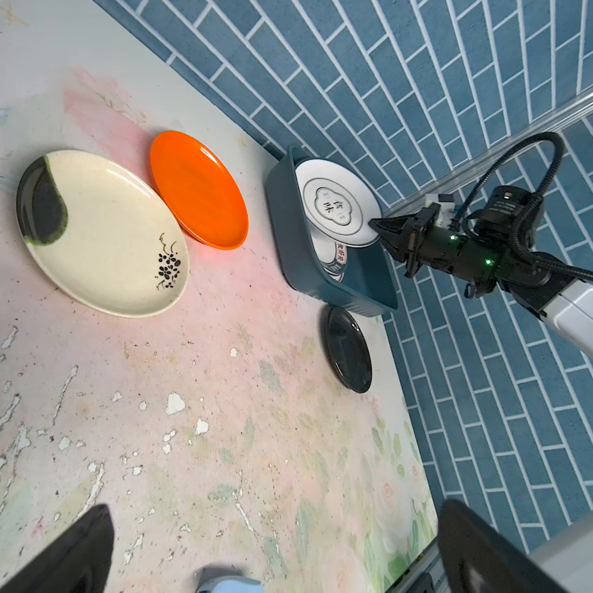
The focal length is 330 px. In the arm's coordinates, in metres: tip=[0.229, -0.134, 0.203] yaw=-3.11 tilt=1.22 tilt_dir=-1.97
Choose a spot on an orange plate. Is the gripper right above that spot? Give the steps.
Orange plate: at (199, 192)
Where the gripper would land: (27, 535)
Offset right in the picture ≈ 0.071 m
Offset up in the picture ≈ 0.358 m
Picture right, in the arm's axes = (cos(yaw), sin(yaw)) = (cos(-3.11), sin(-3.11)) = (-1.000, -0.032)
Picture up, in the arm's axes = (-sin(yaw), cos(yaw)) = (0.032, -1.000)
Move = offset right × picture right + offset up × picture up = 0.071 × (-1.000, -0.032) + 0.358 × (0.032, -1.000) = (-0.060, -0.360) m
Goal = tip + move = (0.229, -0.134) + (-0.060, -0.360) = (0.169, -0.494) m
Length of the move = √((-0.060)² + (-0.360)²) = 0.365 m
Lined up (within 0.02 m)? 0.365 ≥ 0.02, so no
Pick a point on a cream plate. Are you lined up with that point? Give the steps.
Cream plate: at (104, 239)
Where the gripper would land: (27, 535)
Offset right in the picture ≈ -0.013 m (measured in the arm's xy plane; from this camera angle, the point appears right of the landing spot)
Offset up in the picture ≈ 0.221 m
Picture right, in the arm's axes = (cos(yaw), sin(yaw)) = (cos(-3.11), sin(-3.11)) = (-1.000, -0.032)
Picture up, in the arm's axes = (-sin(yaw), cos(yaw)) = (0.032, -1.000)
Move = offset right × picture right + offset up × picture up = -0.013 × (-1.000, -0.032) + 0.221 × (0.032, -1.000) = (0.020, -0.221) m
Goal = tip + move = (0.229, -0.134) + (0.020, -0.221) = (0.249, -0.355) m
Length of the move = √(0.020² + (-0.221)²) = 0.222 m
Lined up (within 0.02 m)? 0.222 ≥ 0.02, so no
